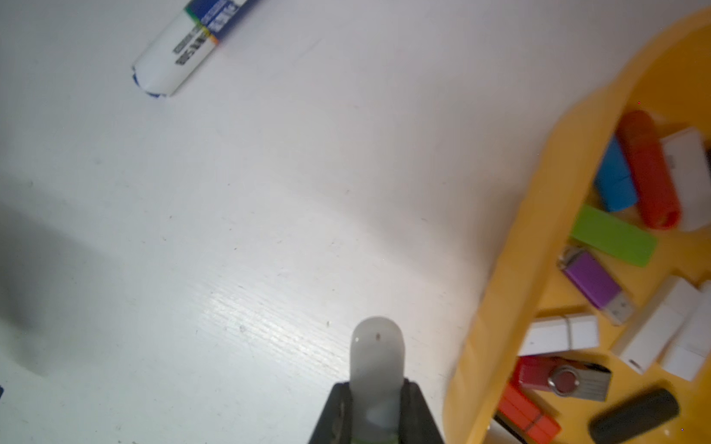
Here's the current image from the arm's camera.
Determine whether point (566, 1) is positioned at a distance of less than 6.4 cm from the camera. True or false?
false

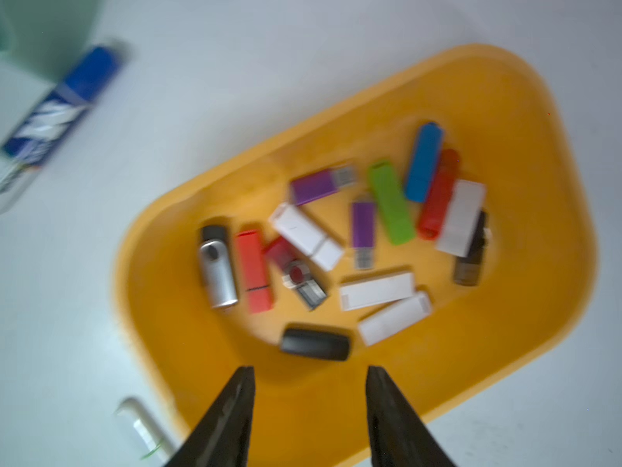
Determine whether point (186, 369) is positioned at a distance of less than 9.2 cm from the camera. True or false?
false

